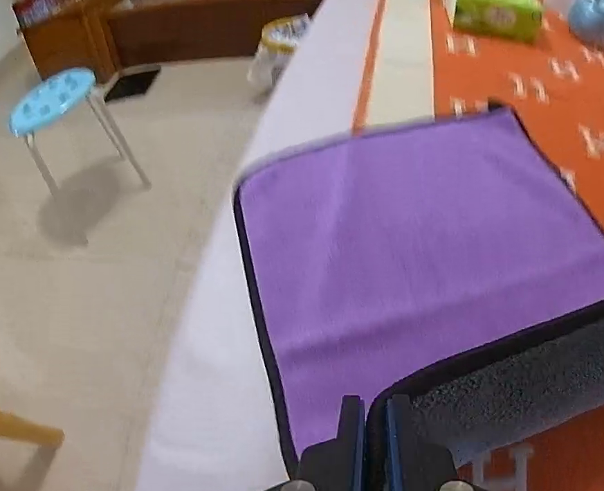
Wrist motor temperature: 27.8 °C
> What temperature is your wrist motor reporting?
My wrist motor is reporting 27.8 °C.
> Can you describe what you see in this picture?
My gripper is at the edge of a purple and grey cloth with black trim, partly folded over on a table with an orange and white covering, with a blue-topped stool on the floor to the left.
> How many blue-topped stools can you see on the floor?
There is one blue-topped stool.
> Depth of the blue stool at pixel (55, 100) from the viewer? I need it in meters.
1.10 meters.
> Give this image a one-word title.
Cloth
